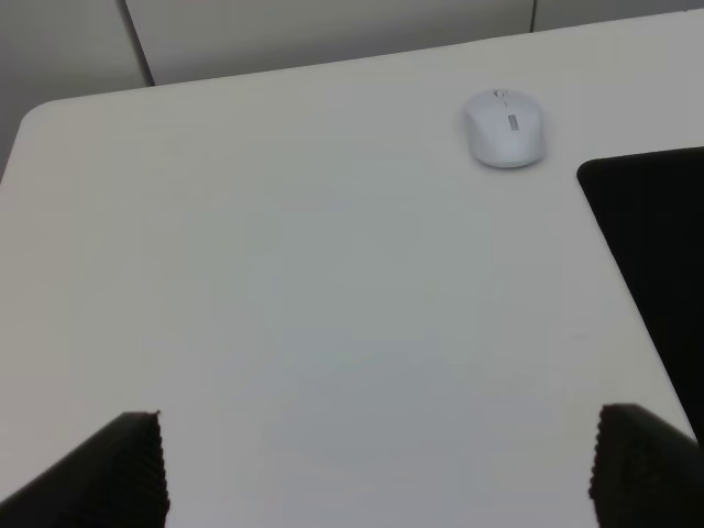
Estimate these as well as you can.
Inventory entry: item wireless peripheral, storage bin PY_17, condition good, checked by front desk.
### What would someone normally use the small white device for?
It is used to move a pointer and click on things on a computer.

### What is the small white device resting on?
It is resting on the white table.

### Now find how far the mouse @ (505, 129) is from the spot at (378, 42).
0.198 meters

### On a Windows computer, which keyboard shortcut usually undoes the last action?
Ctrl+Z

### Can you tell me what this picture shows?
It shows a mostly empty white table with a white computer mouse near the back and a flat black item at the right, with dark gripper fingers at the bottom corners.

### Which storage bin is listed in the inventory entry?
PY_17

